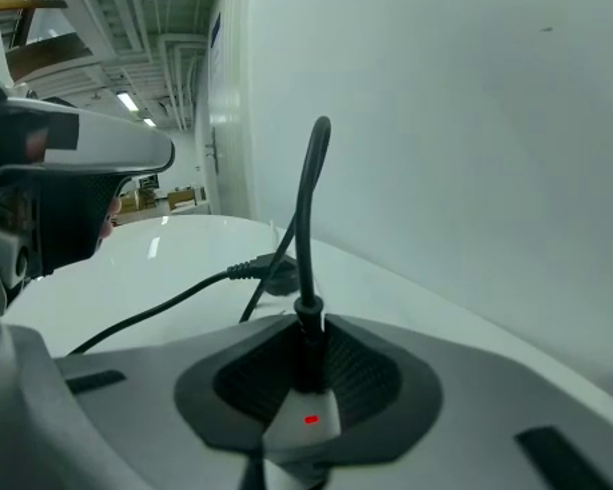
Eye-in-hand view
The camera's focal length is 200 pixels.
[request] What distance separates the spot at pixel (261, 76) from the spot at pixel (241, 91) in centimeters?
[reply] 19.4
[request] Taking the spot at pixel (261, 76) as the closer one, how much farther is the spot at pixel (148, 79) in centimeters?
[reply] 141.0
[request] Roughly how far is the spot at pixel (361, 40) from the spot at pixel (148, 79) in the actual scene in centimeters?
[reply] 342.4
[request] How far away does the spot at pixel (466, 102) sit from the point where this was shot in centimeters?
[reply] 11.3
[request] From this vantage point, how far off is the spot at pixel (361, 40) in centimeters?
[reply] 16.5
[request] So is the spot at pixel (413, 159) further from the camera than 8 cm, would you say? Return a boolean.
[reply] True
